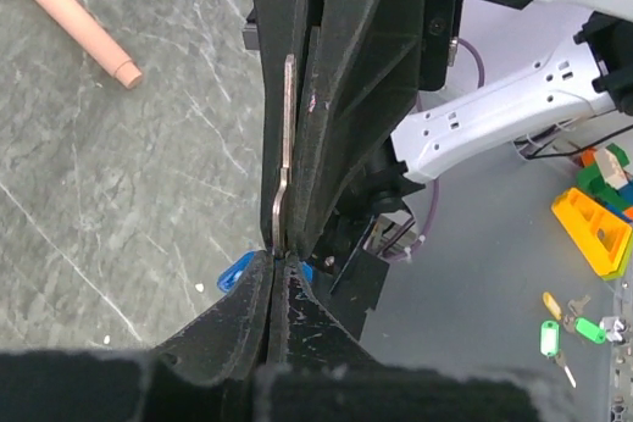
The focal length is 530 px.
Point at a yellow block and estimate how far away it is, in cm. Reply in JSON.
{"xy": [601, 234], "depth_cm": 80.9}
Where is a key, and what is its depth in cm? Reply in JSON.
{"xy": [577, 304], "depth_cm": 76.7}
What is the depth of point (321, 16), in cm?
14.1
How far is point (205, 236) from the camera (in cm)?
59.4
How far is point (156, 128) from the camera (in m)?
0.620
